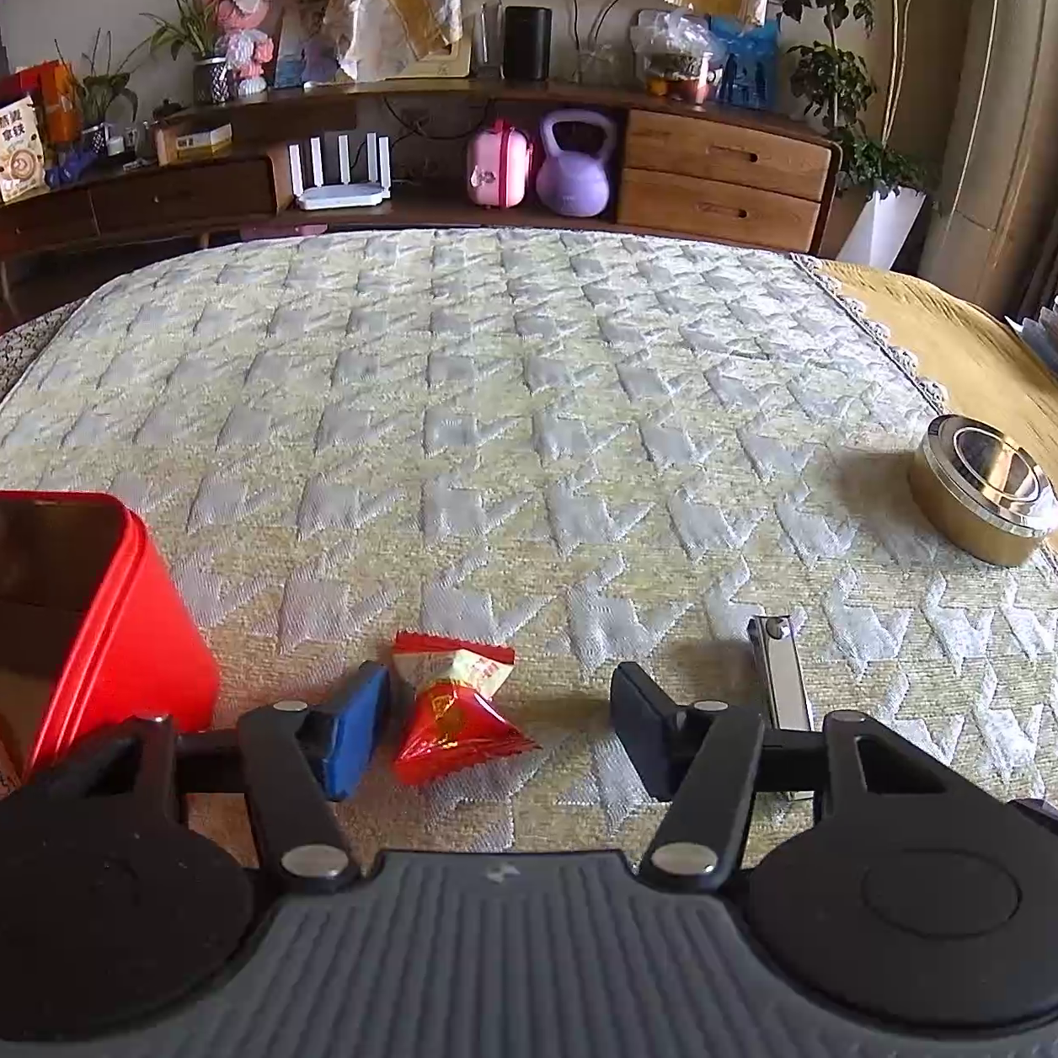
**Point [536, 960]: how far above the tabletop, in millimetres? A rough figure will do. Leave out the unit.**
91

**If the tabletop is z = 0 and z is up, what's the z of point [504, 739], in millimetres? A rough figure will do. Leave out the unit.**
16

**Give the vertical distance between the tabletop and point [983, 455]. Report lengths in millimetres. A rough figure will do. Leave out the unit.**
23

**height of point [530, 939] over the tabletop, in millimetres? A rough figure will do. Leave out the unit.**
89

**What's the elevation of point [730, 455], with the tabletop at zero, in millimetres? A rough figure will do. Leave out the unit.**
0

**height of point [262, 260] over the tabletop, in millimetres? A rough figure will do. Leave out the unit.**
15

